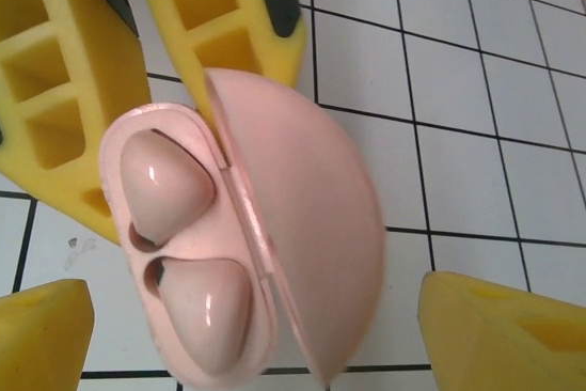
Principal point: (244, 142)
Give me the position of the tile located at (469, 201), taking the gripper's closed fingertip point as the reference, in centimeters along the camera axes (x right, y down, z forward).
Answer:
(19.9, 1.8, 28.1)
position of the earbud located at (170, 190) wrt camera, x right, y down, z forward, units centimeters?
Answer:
(-1.1, 0.7, 6.1)
